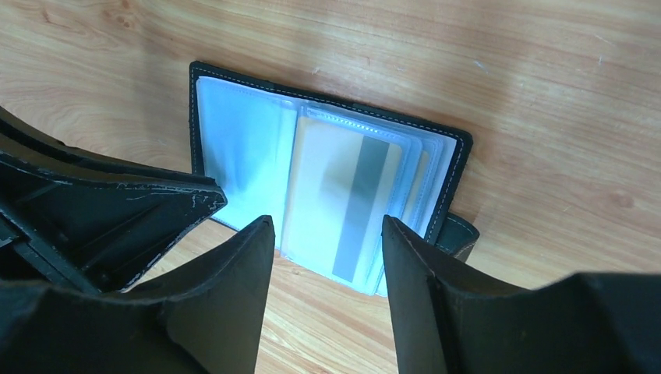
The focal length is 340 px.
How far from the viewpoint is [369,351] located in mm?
222

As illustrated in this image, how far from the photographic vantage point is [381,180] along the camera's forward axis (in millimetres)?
165

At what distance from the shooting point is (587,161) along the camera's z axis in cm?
13.7

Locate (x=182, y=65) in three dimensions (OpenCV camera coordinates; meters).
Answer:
(-0.086, -0.072, 0.198)

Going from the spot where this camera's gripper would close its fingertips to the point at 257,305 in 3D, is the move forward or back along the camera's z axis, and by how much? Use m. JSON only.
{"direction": "back", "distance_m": 0.036}

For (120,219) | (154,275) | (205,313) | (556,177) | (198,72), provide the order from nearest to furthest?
(205,313) → (556,177) → (120,219) → (198,72) → (154,275)

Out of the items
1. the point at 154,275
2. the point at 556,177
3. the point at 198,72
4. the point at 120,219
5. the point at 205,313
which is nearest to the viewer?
the point at 205,313

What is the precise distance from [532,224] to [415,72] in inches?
3.50

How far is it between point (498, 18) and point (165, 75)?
0.604 ft

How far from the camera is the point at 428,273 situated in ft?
0.270

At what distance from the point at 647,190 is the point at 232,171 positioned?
0.199 m

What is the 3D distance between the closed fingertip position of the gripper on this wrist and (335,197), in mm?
34

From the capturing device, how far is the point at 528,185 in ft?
0.488

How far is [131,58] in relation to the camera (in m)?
0.212

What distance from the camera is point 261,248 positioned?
120 millimetres

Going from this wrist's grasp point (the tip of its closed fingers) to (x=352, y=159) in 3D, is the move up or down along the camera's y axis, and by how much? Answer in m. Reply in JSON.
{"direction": "up", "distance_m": 0.031}

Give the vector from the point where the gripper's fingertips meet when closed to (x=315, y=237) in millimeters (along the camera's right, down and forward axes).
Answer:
(-1, 12, 44)

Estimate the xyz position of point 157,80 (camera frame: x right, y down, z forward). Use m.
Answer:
(-0.108, -0.066, 0.210)

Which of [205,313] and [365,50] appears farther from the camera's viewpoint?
[365,50]

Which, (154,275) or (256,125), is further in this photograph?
(154,275)

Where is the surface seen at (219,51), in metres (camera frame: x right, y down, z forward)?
(-0.060, -0.074, 0.185)

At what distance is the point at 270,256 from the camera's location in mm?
139

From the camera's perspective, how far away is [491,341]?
5.2cm

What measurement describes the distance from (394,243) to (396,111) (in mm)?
72

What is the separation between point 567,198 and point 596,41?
6.3cm

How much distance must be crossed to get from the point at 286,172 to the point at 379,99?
65mm

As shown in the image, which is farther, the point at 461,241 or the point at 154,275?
the point at 154,275
